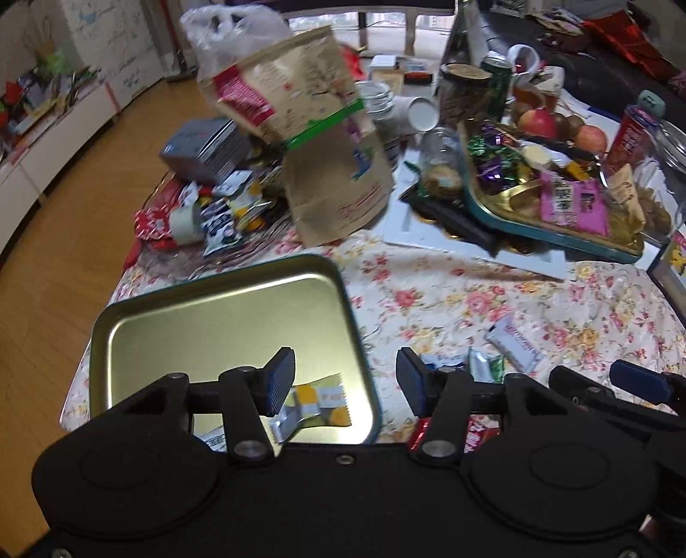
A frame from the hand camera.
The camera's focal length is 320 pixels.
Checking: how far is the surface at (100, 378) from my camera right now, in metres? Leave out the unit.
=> 0.273
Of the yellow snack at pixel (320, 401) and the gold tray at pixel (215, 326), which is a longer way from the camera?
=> gold tray
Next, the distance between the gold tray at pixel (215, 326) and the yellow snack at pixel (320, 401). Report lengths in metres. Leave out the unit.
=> 0.141
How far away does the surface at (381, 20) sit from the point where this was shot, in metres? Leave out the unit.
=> 1.957
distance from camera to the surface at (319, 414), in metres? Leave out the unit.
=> 0.263
